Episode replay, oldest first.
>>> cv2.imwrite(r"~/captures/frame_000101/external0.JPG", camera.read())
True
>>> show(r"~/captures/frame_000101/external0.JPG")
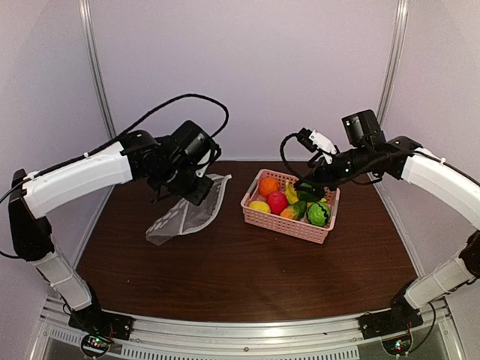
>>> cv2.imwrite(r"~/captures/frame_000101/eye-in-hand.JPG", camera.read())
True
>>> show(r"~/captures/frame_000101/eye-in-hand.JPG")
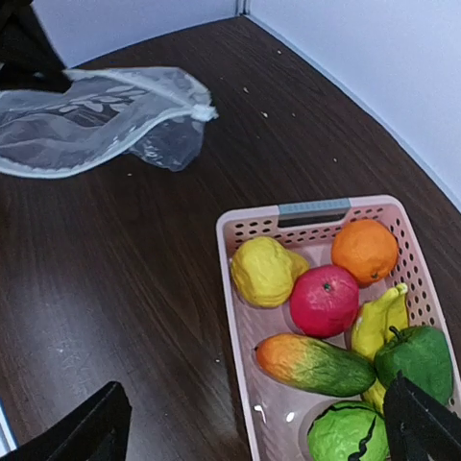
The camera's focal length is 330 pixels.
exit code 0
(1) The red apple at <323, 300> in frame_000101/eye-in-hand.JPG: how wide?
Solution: Measured across, the red apple at <323, 300> in frame_000101/eye-in-hand.JPG comes to 2.7 inches.
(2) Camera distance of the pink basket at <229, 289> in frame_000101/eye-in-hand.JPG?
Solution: Measured from the camera, the pink basket at <229, 289> in frame_000101/eye-in-hand.JPG is 11.4 inches away.
